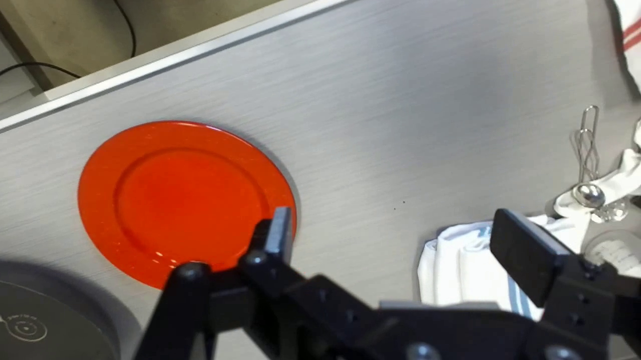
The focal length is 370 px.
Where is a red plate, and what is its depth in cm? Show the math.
Pixel: (190, 200)
Edge pixels: (84, 227), (277, 168)
Apparent size = sqrt((277 - 84)^2 + (227 - 168)^2) = 202 px
Actual size: about 24.9 cm
Distance = focal length * actual size / apparent size = 370 * 24.9 / 202 = 45.6 cm
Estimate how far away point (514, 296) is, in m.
0.473
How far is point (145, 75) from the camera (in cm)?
38.3
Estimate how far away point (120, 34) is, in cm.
131.7
